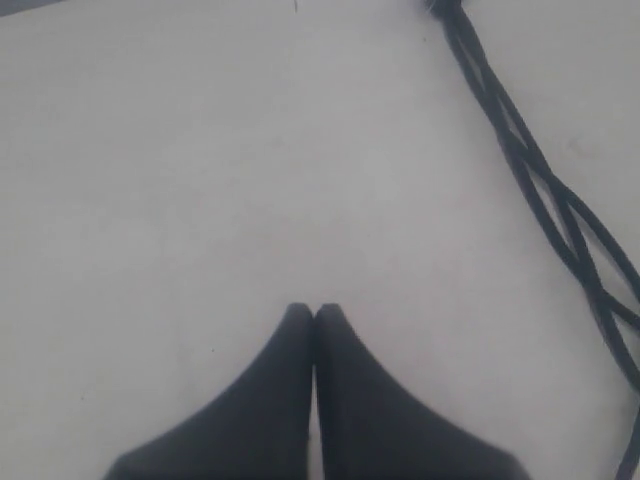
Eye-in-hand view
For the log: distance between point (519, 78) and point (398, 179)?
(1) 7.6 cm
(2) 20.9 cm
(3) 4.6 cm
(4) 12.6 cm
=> (4)
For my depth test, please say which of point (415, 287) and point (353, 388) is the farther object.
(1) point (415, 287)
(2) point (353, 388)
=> (1)
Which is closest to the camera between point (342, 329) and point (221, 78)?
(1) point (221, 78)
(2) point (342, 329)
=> (2)
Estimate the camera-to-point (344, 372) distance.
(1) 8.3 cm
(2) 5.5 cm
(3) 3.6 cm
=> (1)
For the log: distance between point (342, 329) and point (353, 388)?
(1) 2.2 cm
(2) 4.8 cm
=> (1)
